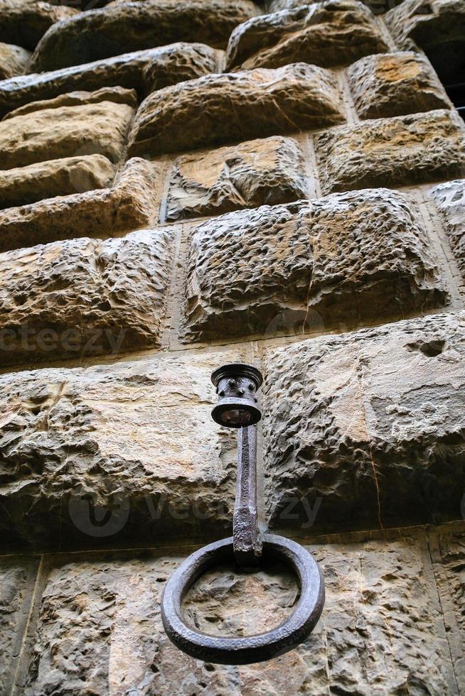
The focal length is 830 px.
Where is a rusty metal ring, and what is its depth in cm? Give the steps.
Position in the image: (245, 643)
Edge pixels: (163, 622), (323, 589)
Span in the image = sqrt((323 - 163)^2 + (622 - 589)^2) = 163 px
True span ≈ 26.9 cm
Depth = focal length * true span / span in the image = 830 * 26.9 / 163 = 137.0 cm
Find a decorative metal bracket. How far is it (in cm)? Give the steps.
Position in the image: (242, 545)
Edge pixels: (240, 363), (242, 664)
Span in the image = sqrt((242 - 240)^2 + (664 - 363)^2) = 301 px
True span ≈ 55.5 cm
Depth = focal length * true span / span in the image = 830 * 55.5 / 301 = 153.0 cm
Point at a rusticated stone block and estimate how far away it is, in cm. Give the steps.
Position in the image: (309, 265)
Edge pixels: (185, 285), (426, 248)
Span in the image = sqrt((426 - 185)^2 + (285 - 248)^2) = 244 px
True span ≈ 62.1 cm
Depth = focal length * true span / span in the image = 830 * 62.1 / 244 = 211.2 cm
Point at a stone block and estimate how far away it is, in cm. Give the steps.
Position in the image: (230, 601)
Edge pixels: (35, 633), (440, 619)
Span in the image = sqrt((440 - 35)^2 + (633 - 619)^2) = 405 px
True span ≈ 73.9 cm
Depth = focal length * true span / span in the image = 830 * 73.9 / 405 = 151.4 cm
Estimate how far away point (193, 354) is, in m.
2.095
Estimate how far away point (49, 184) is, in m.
2.851
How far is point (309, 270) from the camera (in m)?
2.099
